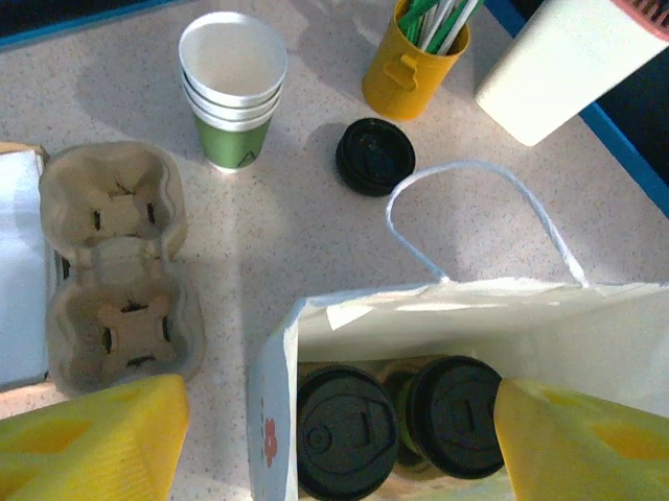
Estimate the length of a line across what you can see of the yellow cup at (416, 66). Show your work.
Real span ≈ 8.3 cm
Edge pixels: (378, 50), (443, 78)
Span in pixels = sqrt((443 - 378)^2 + (78 - 50)^2) = 71 px
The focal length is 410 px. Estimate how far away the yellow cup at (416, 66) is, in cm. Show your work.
Depth = focal length * real span / span in pixels = 410 * 8.3 / 71 = 47.9 cm
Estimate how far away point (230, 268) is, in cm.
41.7
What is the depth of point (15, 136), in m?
0.407
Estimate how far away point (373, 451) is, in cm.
27.1
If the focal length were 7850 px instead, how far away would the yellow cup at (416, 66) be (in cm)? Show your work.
Depth = focal length * real span / span in pixels = 7850 * 8.3 / 71 = 917.7 cm
